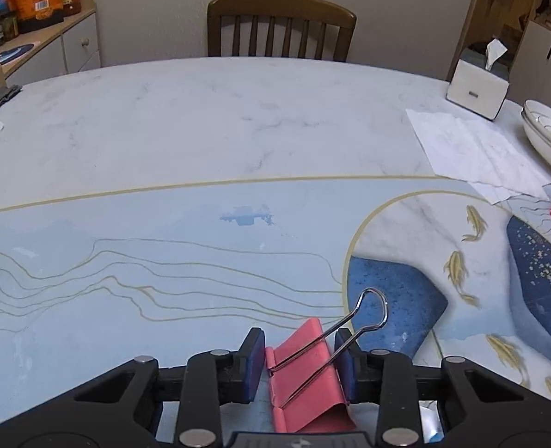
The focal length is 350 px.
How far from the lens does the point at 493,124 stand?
43.6cm

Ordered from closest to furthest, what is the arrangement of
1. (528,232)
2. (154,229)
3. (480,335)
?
(480,335), (154,229), (528,232)

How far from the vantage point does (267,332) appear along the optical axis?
7.14 inches

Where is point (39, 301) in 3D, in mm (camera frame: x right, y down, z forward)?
(-150, 45, 178)

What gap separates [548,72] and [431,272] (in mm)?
2455

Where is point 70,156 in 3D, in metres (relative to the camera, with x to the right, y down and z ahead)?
(-0.196, -0.068, 0.285)

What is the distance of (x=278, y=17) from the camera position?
0.96 m

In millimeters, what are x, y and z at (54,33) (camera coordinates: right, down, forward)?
(-512, -447, 586)

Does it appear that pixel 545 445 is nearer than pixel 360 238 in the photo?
Yes

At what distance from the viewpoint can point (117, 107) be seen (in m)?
0.35

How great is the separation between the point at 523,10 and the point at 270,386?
3028 millimetres

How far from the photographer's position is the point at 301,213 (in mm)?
251

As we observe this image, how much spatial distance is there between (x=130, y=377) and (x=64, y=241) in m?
0.17

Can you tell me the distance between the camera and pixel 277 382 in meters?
0.14

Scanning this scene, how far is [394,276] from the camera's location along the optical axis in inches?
8.48

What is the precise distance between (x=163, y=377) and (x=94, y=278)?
5.16 inches

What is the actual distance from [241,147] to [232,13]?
2.782ft

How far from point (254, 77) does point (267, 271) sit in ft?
1.01

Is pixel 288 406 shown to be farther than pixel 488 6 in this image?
No

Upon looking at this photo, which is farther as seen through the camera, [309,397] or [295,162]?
[295,162]

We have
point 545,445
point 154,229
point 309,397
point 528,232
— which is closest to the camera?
point 545,445

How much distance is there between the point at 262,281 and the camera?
20.5 centimetres

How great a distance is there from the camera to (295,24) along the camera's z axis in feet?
3.23
